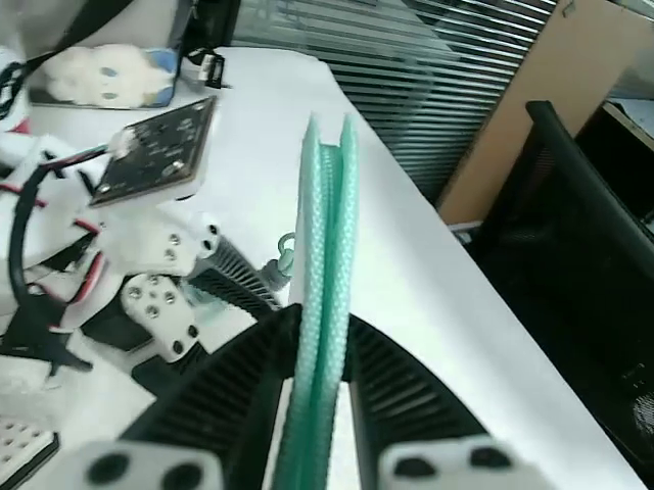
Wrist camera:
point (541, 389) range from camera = 0.539 m
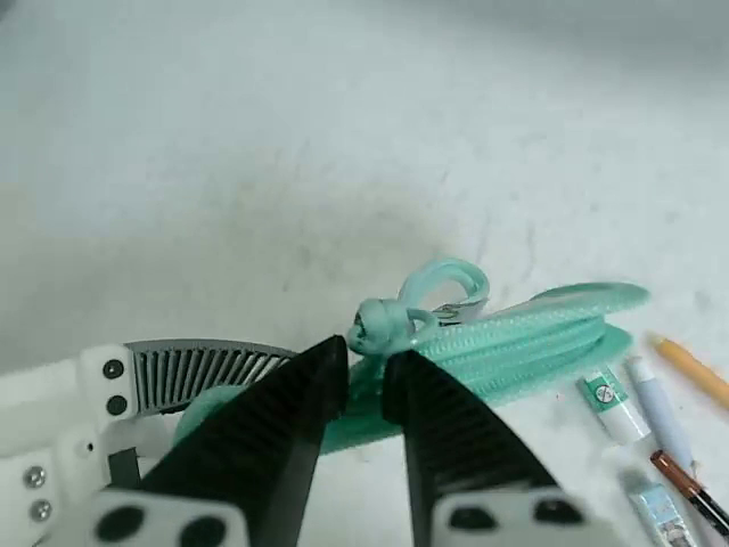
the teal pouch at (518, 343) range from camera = 0.162 m
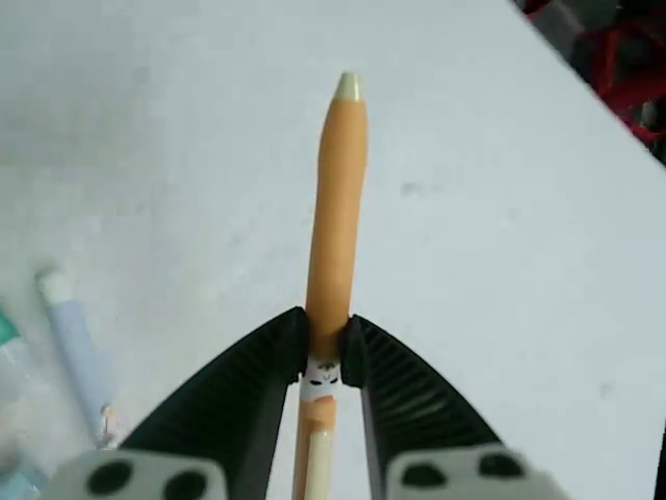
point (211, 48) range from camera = 0.239 m
